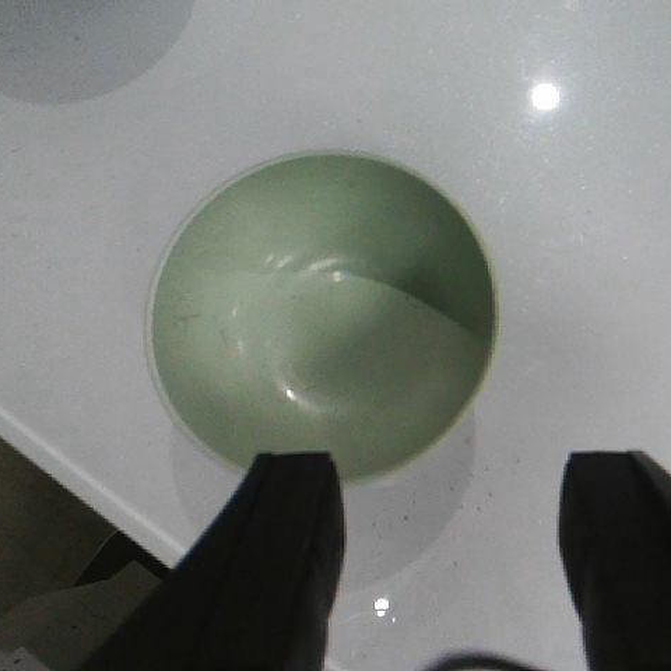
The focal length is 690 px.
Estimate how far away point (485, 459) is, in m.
0.302
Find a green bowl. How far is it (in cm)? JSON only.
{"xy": [322, 313], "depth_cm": 30.4}
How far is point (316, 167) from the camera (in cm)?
26.6
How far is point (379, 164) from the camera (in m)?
0.262
